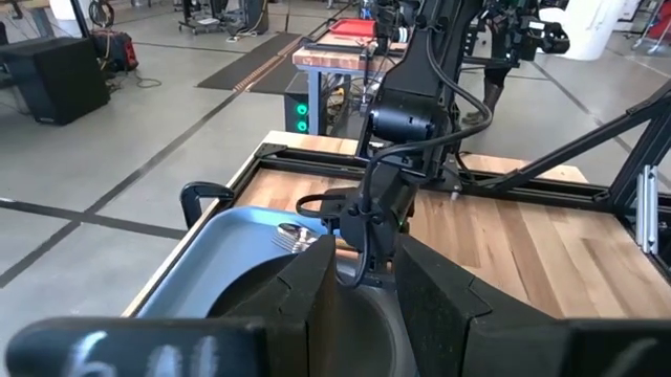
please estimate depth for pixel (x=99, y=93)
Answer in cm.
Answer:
304.1 centimeters
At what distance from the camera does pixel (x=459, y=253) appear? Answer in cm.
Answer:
55.9 centimeters
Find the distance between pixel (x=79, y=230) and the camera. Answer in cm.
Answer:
178.3 centimeters
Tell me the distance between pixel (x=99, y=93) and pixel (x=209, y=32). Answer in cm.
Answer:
304.8 centimeters
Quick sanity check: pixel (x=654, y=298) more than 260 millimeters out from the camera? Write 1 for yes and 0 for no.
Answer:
1
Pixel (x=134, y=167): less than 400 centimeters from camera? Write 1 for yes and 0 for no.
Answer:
1
